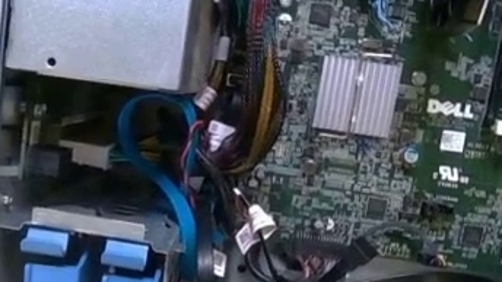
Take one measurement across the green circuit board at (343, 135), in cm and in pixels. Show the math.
Actual size ≈ 15.5 cm
Edges: (250, 185), (495, 56)
Size in pixels = sqrt((495 - 250)^2 + (185 - 56)^2) = 277 px
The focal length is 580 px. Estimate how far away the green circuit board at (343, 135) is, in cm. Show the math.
Depth = focal length * actual size / size in pixels = 580 * 15.5 / 277 = 32.5 cm
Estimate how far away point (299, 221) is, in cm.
34.6
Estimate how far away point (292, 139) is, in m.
0.339
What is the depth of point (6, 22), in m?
0.201
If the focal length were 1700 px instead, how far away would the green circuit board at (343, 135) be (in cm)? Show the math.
Depth = focal length * actual size / size in pixels = 1700 * 15.5 / 277 = 95.1 cm
